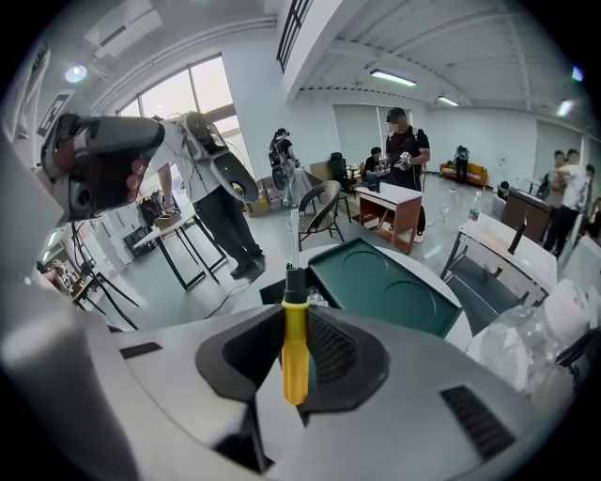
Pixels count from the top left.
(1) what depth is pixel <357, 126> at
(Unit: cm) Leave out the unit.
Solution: 345
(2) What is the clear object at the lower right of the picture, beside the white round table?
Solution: It looks like a clear plastic bottle with a white cap.
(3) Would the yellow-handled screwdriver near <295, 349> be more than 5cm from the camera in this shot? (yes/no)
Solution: yes
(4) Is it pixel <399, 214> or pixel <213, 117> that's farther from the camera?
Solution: pixel <213, 117>
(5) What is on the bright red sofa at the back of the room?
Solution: The sofa is orange-yellow, not bright red.
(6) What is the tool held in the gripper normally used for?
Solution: It is normally used for turning screws to tighten or loosen them.
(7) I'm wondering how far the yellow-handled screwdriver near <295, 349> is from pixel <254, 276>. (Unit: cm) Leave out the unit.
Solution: 148
